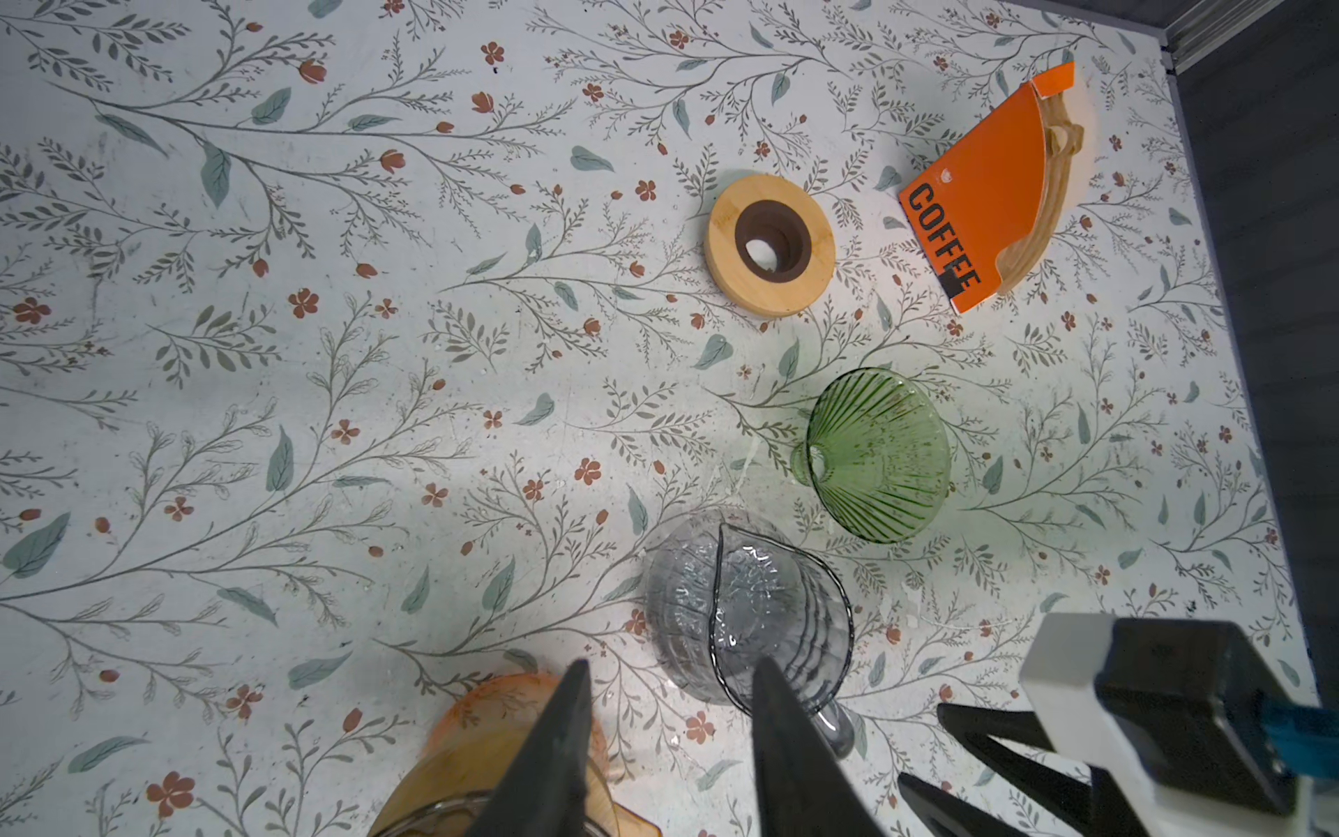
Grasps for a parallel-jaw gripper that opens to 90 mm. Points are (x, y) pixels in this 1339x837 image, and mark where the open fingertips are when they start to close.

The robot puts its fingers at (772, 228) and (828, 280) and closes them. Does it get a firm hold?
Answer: No

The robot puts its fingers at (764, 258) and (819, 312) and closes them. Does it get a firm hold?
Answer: Yes

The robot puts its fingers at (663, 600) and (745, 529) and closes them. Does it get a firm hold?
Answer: No

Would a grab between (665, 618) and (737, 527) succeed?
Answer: No

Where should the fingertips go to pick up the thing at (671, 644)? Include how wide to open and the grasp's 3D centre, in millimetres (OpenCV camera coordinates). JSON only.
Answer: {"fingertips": [[711, 702], [785, 534]], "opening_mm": 90, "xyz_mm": [43, 98, 253]}

